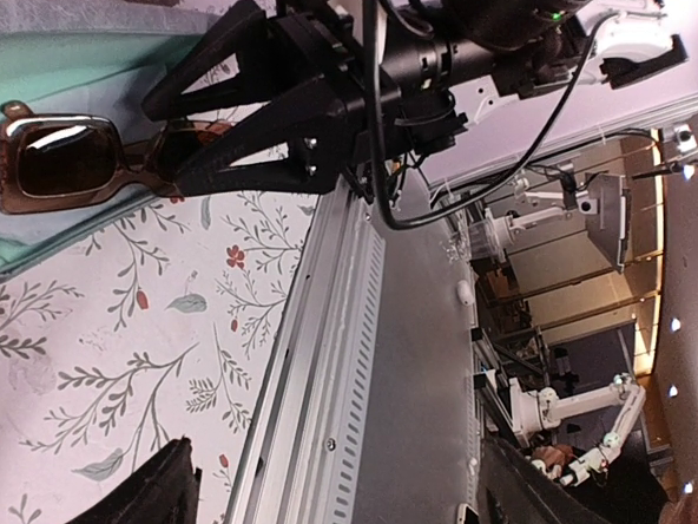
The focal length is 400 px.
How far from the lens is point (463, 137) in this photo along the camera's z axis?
736 mm

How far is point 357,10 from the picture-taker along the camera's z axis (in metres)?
0.156

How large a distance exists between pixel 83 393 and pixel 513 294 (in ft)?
17.247

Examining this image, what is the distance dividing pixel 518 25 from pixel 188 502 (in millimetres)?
222

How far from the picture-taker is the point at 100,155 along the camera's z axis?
16.8 centimetres

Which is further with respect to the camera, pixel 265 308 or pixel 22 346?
pixel 265 308

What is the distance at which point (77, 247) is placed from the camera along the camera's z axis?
169 millimetres

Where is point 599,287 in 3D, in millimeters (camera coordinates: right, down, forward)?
(3158, 321, 4397)

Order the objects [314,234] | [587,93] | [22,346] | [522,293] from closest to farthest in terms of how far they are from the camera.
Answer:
[22,346], [314,234], [587,93], [522,293]

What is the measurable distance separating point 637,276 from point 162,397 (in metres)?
5.455

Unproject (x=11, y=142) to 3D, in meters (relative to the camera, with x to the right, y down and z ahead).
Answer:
(-0.146, -0.052, 0.126)

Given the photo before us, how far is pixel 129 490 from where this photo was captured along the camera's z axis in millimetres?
65

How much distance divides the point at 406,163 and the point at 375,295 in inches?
12.43

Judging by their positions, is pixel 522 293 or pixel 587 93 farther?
pixel 522 293

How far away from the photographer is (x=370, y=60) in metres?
0.152

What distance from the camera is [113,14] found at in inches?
4.70

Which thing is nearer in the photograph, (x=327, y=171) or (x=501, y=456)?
(x=501, y=456)

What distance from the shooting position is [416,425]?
17.46 inches

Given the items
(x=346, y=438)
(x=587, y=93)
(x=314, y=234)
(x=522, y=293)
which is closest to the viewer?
(x=346, y=438)

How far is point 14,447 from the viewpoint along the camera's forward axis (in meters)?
0.113

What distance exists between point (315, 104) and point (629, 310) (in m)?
5.473

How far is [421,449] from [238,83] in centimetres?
42.2

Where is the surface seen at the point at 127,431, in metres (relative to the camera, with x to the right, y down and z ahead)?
(-0.107, 0.083, 0.164)
